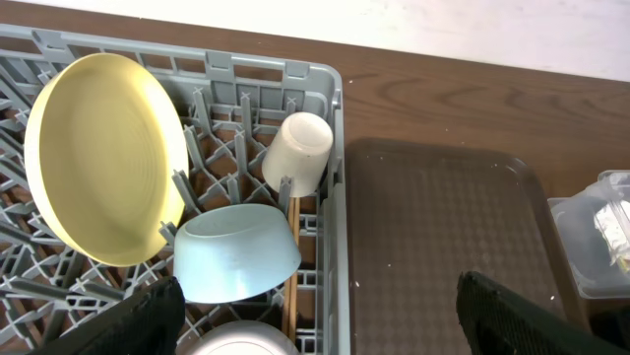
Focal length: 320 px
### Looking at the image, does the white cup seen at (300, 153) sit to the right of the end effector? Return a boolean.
false

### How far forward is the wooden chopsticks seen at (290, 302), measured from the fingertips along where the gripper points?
about 17.2 cm

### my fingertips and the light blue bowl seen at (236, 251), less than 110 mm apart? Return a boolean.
false

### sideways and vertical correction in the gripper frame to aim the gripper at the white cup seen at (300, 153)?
left by 1.6 cm, then down by 5.0 cm

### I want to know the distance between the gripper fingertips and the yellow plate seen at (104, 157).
about 26.8 cm

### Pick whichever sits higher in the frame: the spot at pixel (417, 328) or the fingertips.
the fingertips

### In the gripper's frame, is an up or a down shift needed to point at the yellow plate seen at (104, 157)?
down

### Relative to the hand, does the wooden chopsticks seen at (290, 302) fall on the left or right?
left

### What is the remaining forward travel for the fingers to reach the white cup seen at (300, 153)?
about 23.6 cm

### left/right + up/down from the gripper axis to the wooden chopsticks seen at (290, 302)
left by 2.7 cm, then down by 19.1 cm

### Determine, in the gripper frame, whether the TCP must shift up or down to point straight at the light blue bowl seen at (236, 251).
down

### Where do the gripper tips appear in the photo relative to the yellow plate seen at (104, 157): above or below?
below

